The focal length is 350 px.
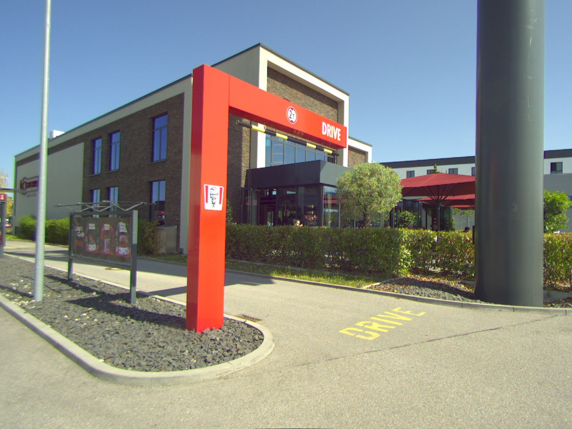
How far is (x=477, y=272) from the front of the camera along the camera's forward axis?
278 inches

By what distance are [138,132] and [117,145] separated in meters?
2.25

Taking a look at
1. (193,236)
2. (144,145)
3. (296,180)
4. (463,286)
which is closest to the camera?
(193,236)

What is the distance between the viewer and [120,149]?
1846 centimetres

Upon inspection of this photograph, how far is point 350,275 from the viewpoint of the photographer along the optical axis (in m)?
8.59

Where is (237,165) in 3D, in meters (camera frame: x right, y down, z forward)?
(-2.26, -2.21, 16.57)

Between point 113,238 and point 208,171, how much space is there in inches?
136

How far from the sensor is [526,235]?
6.59 meters

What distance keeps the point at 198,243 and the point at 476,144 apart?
6.01 meters

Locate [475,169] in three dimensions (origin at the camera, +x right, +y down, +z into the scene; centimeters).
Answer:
(395, -89, 720)

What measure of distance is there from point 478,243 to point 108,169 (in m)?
18.4

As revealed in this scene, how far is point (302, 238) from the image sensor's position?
10.2 m

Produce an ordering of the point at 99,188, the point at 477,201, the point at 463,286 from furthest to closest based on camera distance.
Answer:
1. the point at 99,188
2. the point at 463,286
3. the point at 477,201

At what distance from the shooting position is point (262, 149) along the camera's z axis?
17084 mm

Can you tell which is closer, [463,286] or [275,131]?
[275,131]

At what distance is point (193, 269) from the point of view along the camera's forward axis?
4.36m

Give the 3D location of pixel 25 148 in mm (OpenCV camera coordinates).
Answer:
(-22401, -5450, 31102)

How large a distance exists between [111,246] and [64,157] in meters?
21.2

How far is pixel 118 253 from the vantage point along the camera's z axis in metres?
6.52

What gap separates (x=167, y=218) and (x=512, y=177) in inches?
501

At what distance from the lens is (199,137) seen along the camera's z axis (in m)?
4.40

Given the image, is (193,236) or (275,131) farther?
(275,131)

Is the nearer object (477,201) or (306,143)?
(306,143)
